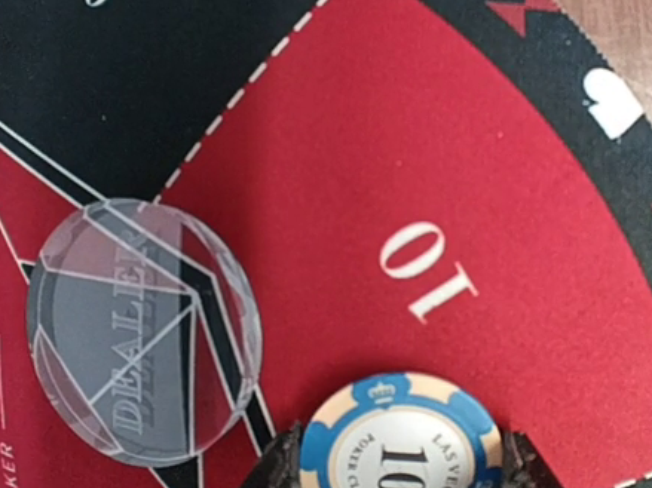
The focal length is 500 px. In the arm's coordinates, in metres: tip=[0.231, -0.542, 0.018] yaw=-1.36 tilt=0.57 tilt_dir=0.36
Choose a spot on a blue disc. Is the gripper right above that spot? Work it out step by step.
Blue disc: pixel (401, 450)
Spot straight below the gripper: (402, 458)
Error right in the picture ~ 0.000 m
Error up in the picture ~ 0.005 m
Picture right, in the arm's axes = (cos(yaw), sin(yaw)) = (cos(-1.36), sin(-1.36)) = (0.209, -0.978)
Picture up, in the arm's axes = (-sin(yaw), cos(yaw)) = (0.978, 0.209)
Move = error right * picture right + error up * picture up = 0.000 * (0.209, -0.978) + 0.005 * (0.978, 0.209) = (0.005, 0.001) m
New position = tip + move = (0.231, -0.542) + (0.005, 0.001) = (0.236, -0.541) m
Distance to move = sqrt(0.005**2 + 0.001**2) = 0.005 m
Lined up (within 0.02 m)? 0.005 < 0.02, so yes
